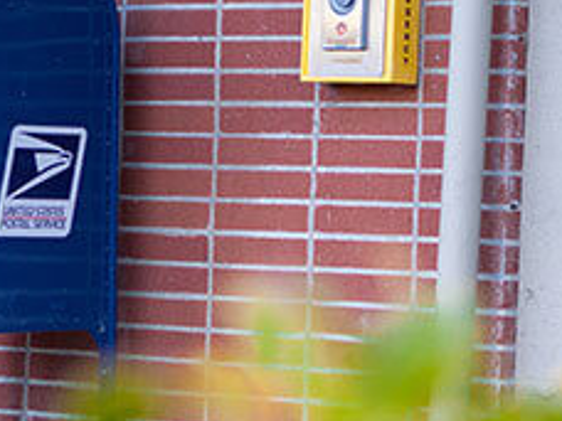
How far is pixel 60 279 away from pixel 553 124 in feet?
3.81

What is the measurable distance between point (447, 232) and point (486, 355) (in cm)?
29

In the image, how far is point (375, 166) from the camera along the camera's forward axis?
5208 millimetres

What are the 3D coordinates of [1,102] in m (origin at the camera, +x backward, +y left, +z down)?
(-5.06, 0.61, -0.23)

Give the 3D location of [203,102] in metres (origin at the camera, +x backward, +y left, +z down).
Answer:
(-5.44, 0.18, -0.25)

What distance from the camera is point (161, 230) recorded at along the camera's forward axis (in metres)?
5.50

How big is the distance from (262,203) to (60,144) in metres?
0.49

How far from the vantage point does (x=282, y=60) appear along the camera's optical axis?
17.5 feet

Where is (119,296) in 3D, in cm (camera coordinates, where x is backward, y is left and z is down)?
(-555, 38, 20)

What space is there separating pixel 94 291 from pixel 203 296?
252 millimetres

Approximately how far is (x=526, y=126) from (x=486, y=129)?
0.09 metres

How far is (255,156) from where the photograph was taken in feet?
17.6

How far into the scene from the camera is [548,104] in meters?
5.15

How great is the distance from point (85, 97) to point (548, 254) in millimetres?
1104

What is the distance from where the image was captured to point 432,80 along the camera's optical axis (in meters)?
5.14

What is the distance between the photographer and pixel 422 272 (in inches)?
203

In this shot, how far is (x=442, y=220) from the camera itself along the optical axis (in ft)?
16.8

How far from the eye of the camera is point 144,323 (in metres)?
5.52
